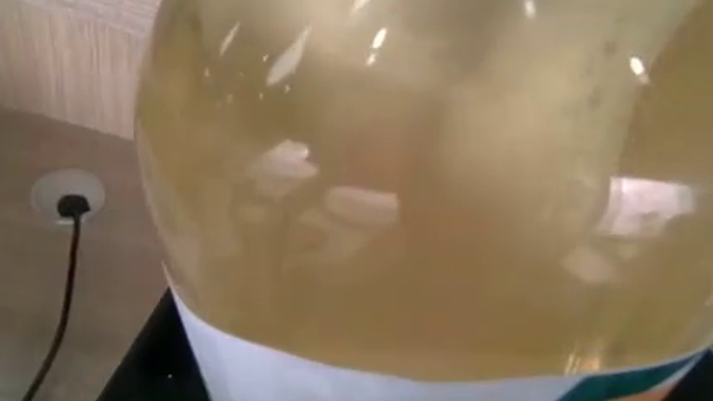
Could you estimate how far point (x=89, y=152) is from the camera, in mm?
448 mm

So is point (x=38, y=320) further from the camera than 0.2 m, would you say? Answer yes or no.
Yes

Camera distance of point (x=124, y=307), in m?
0.377 m

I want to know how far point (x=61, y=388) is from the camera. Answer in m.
0.333 m

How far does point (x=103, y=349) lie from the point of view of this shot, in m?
0.355 m

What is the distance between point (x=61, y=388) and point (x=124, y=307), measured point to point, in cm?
6.7 cm

